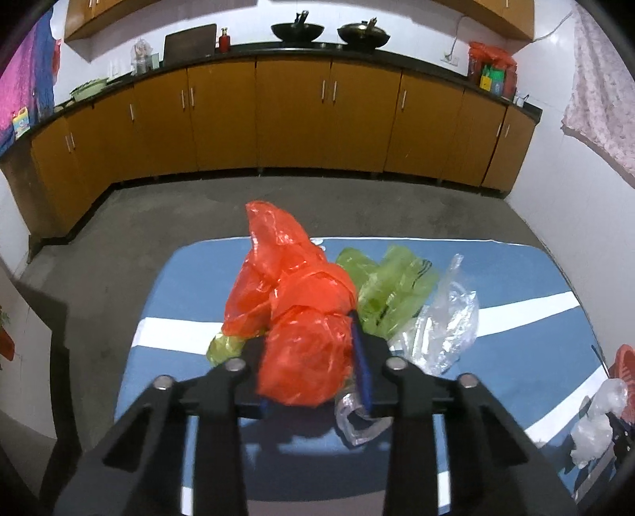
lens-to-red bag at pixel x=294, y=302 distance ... 10 cm
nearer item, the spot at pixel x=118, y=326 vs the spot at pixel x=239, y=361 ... the spot at pixel x=239, y=361
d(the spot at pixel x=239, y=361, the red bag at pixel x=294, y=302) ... 3 cm
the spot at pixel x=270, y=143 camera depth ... 121 cm
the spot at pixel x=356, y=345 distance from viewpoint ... 9 cm
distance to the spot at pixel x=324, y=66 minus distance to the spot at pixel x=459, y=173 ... -44 cm
